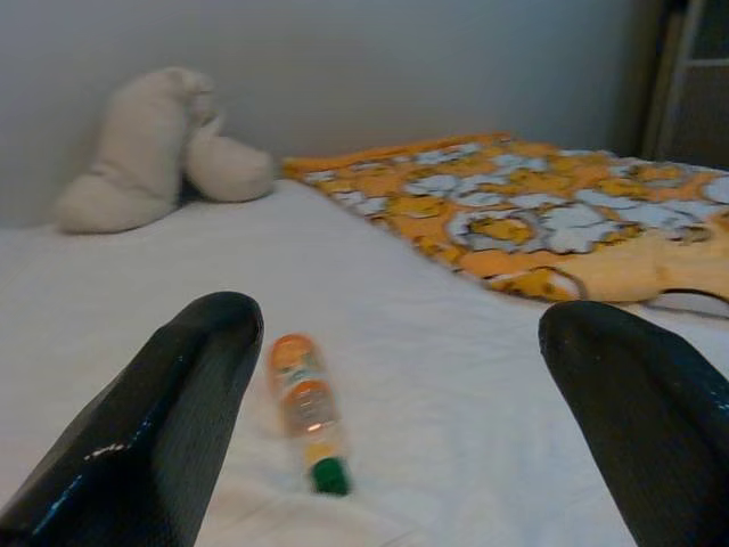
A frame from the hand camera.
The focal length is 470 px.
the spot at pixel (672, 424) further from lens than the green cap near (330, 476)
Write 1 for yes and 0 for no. 0
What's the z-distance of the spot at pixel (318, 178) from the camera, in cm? 117.5
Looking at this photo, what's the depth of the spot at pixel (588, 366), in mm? 86
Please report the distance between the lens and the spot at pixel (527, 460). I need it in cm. 39.2
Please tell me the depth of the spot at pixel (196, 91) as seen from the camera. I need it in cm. 100.1
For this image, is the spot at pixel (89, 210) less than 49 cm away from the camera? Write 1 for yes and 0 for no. 0
